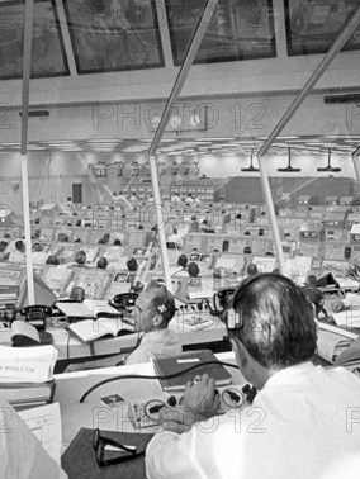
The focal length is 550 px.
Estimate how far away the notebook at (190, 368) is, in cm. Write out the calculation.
Edges: (155, 375), (227, 367)
Actual size parallel to the image plane: about 25.8 cm
Size in pixels = sqrt((227 - 155)^2 + (375 - 367)^2) = 72 px
Depth = focal length * actual size / size in pixels = 550 * 25.8 / 72 = 197.1 cm
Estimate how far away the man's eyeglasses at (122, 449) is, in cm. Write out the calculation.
Edges: (92, 447), (145, 447)
Actual size parallel to the image plane: about 13.1 cm
Size in pixels = 145 - 92 = 53 px
Depth = focal length * actual size / size in pixels = 550 * 13.1 / 53 = 135.9 cm
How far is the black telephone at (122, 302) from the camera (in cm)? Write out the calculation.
Edges: (109, 302), (135, 302)
Actual size parallel to the image plane: about 19.1 cm
Size in pixels = 135 - 109 = 26 px
Depth = focal length * actual size / size in pixels = 550 * 19.1 / 26 = 404.0 cm
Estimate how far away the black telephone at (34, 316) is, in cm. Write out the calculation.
Edges: (12, 317), (51, 317)
Actual size parallel to the image plane: about 25.0 cm
Size in pixels = 51 - 12 = 39 px
Depth = focal length * actual size / size in pixels = 550 * 25.0 / 39 = 352.6 cm
